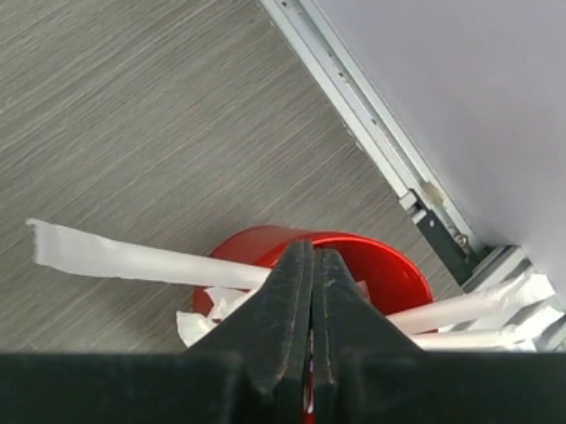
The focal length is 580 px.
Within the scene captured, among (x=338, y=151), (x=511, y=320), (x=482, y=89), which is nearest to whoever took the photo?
(x=482, y=89)

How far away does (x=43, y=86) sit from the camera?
14.96 inches

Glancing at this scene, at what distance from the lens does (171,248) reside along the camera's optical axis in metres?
0.398

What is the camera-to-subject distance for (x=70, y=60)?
384 mm

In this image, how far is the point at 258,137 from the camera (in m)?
0.413

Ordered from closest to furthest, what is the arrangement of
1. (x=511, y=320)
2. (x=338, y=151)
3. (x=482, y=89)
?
(x=482, y=89) → (x=338, y=151) → (x=511, y=320)

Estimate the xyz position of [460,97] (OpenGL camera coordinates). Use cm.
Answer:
(12.3, 8.0, -39.3)

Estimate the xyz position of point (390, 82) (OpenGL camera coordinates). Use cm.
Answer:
(8.6, 10.4, -45.9)

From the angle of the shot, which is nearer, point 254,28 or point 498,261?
point 254,28

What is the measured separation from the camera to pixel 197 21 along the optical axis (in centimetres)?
40.3

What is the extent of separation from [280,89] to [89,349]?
0.713 feet

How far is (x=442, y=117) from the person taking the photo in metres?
0.430

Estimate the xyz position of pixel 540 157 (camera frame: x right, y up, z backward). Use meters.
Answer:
(0.167, 0.035, -0.366)

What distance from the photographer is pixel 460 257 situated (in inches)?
19.42

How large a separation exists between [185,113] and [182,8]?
0.073 metres

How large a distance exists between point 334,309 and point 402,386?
0.065 meters

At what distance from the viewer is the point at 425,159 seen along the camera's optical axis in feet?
1.611

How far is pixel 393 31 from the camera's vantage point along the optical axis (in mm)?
407

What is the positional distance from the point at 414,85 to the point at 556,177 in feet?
0.418

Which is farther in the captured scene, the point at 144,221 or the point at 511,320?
the point at 511,320

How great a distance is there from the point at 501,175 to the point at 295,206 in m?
0.153

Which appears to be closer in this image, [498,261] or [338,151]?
[338,151]

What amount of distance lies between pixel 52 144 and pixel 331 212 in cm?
19.4
